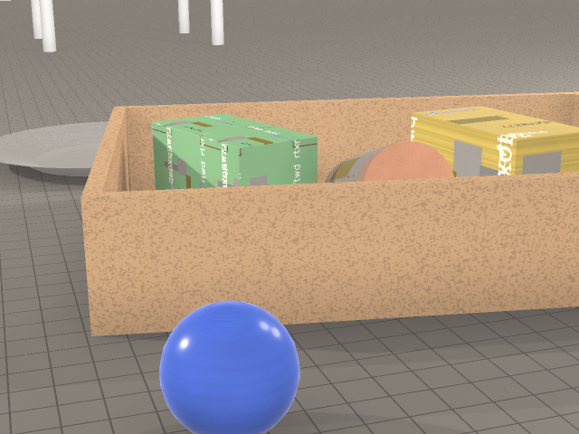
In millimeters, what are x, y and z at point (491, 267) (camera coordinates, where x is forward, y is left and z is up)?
(496, -110, -27)

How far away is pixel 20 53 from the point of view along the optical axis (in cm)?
195.8

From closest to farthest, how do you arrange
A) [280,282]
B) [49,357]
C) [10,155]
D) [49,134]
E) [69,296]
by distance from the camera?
1. [49,357]
2. [280,282]
3. [69,296]
4. [10,155]
5. [49,134]

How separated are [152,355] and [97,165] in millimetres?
131

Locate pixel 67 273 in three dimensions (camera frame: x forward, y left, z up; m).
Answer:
(0.574, 0.140, -0.036)

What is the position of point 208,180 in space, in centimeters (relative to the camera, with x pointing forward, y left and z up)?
(62.3, 5.5, 2.5)

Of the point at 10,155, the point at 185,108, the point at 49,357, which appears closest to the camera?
the point at 49,357

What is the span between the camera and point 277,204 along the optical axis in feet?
1.544

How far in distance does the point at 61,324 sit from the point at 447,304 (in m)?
0.210

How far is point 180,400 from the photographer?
349 mm

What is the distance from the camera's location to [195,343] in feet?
1.141

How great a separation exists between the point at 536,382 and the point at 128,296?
0.681 feet

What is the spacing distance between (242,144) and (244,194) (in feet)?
0.429

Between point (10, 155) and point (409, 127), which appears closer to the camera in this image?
point (409, 127)

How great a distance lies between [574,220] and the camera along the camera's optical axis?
1.623 ft

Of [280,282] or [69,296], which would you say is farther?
[69,296]

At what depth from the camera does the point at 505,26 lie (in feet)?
8.347

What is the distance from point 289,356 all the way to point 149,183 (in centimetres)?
42.1

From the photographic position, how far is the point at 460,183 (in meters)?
0.480

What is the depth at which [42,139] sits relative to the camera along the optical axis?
94.5 cm

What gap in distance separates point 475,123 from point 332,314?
0.712ft

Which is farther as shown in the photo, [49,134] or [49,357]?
[49,134]

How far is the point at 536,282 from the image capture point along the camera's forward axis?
1.646 feet
